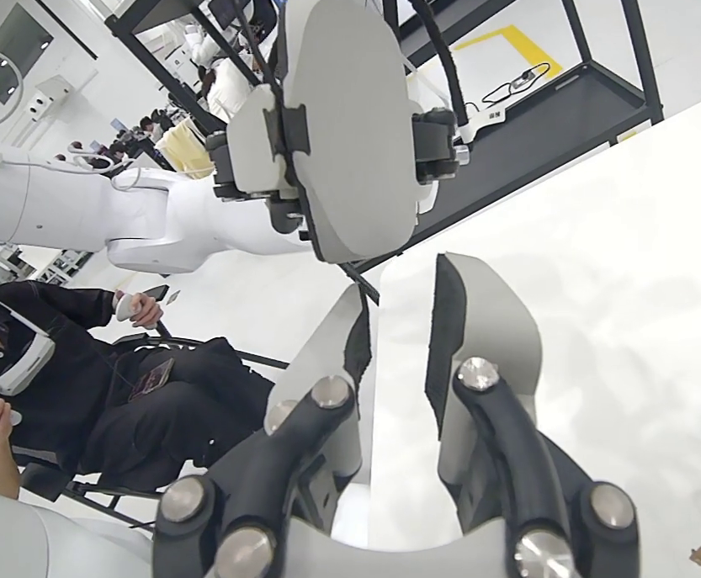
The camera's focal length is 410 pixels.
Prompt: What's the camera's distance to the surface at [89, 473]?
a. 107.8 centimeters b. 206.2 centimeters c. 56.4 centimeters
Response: a

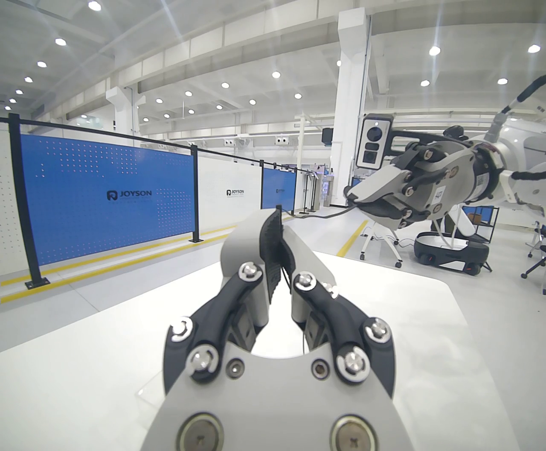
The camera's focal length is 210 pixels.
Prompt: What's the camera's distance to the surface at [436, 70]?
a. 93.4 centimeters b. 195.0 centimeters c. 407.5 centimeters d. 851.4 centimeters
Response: c

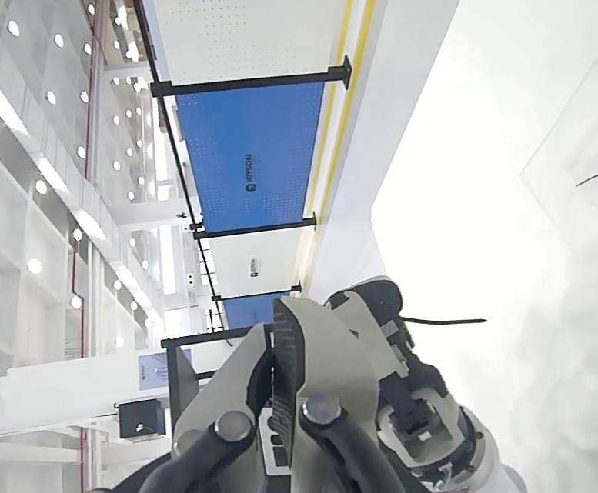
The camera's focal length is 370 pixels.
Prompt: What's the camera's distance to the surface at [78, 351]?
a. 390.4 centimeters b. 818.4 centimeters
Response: a

